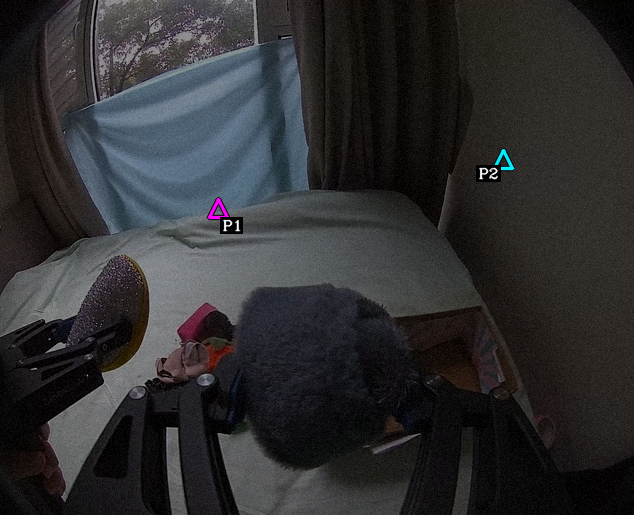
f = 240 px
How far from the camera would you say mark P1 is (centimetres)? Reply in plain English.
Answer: The image puts mark P1 at a depth of 106.9 centimeters.
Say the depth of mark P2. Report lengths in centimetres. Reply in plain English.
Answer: Mark P2 lies at roughly 48.9 centimeters from the camera.
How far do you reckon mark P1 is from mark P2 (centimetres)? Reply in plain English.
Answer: As the crow flies, mark P1 to mark P2 is 116.1 centimeters.
